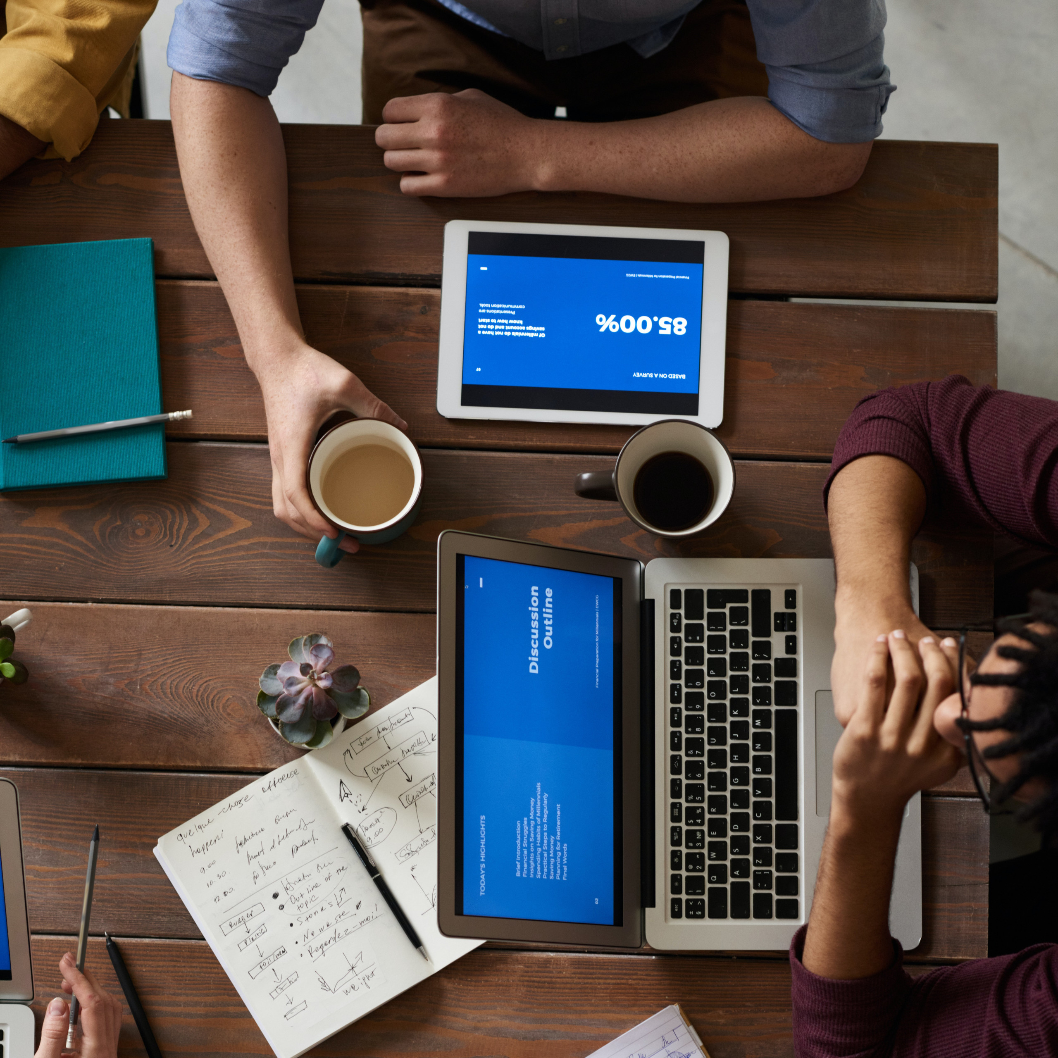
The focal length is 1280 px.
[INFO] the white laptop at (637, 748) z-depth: 102.6 centimeters.
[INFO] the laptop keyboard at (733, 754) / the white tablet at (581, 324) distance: 38.1 centimeters.
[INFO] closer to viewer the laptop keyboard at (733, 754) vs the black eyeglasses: The black eyeglasses.
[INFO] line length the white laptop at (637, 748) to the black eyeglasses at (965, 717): 26.4 centimeters.
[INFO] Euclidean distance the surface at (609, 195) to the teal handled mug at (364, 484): 33.5 centimeters.
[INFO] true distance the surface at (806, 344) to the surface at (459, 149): 34.1 centimeters.
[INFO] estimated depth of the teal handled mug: 104.0 centimeters.
